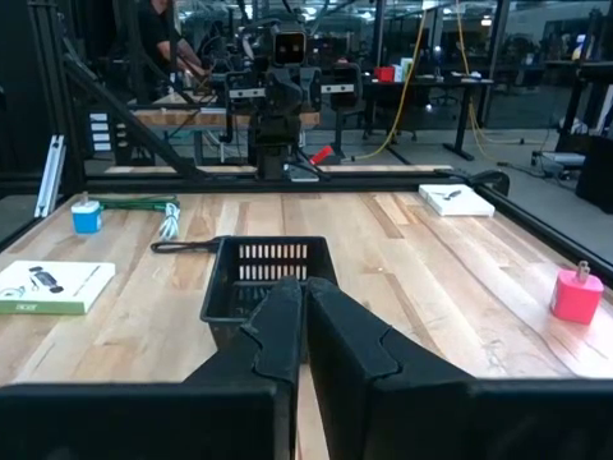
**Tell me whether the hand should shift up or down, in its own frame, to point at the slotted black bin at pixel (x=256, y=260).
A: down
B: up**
A

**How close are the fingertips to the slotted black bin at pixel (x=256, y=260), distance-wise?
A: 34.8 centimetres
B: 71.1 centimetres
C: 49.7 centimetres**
A

